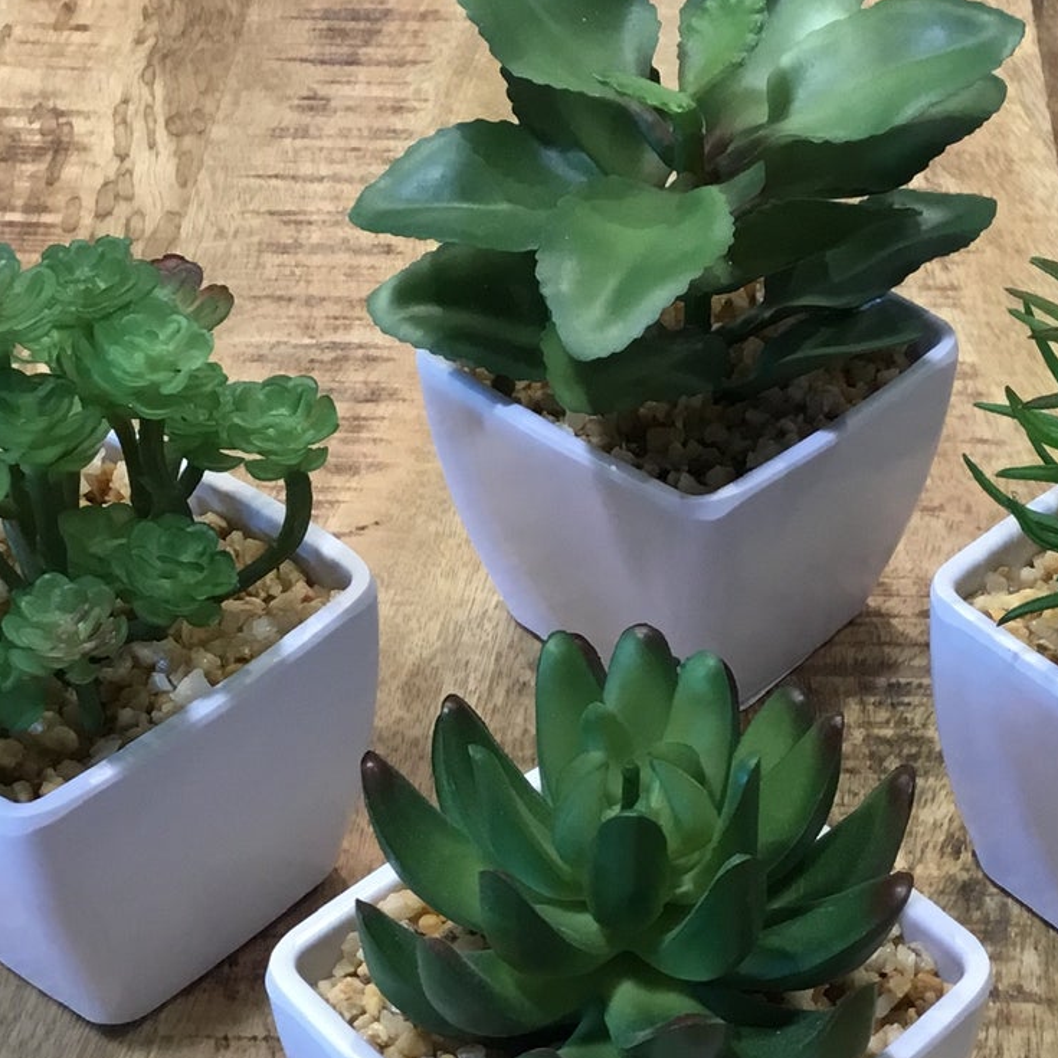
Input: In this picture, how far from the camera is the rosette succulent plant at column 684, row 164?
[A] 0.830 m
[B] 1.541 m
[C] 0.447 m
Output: C
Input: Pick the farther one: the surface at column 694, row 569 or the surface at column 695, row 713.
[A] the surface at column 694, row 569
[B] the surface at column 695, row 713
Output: A
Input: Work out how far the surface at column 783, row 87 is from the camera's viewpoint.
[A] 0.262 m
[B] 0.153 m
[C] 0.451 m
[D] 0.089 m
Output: C
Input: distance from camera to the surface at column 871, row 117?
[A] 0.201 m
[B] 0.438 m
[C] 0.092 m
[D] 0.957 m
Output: B
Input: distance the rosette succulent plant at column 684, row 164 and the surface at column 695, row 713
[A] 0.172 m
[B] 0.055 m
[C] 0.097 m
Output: C
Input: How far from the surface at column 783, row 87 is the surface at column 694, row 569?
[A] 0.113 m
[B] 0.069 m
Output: B
